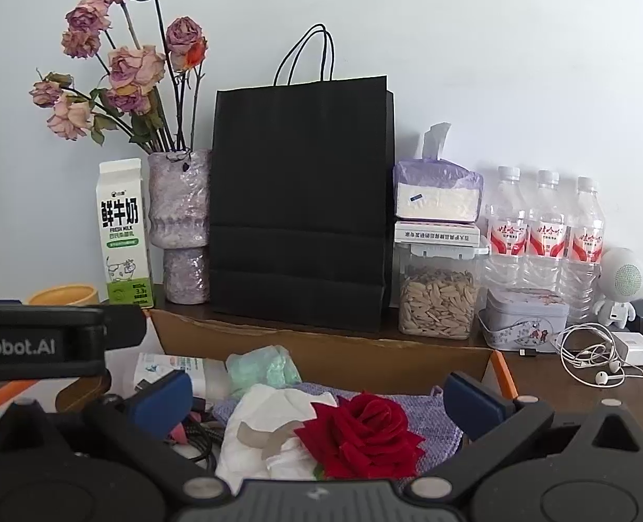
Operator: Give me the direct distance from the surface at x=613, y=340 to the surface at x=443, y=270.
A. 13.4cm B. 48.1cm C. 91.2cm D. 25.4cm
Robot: D
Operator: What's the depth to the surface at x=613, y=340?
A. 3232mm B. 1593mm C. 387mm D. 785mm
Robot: C
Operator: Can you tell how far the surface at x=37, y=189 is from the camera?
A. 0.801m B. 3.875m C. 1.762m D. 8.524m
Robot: A
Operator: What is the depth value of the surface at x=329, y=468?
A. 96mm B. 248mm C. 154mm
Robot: C
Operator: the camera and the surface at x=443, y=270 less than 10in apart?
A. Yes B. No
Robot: B
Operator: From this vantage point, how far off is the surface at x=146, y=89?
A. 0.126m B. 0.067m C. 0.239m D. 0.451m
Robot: D
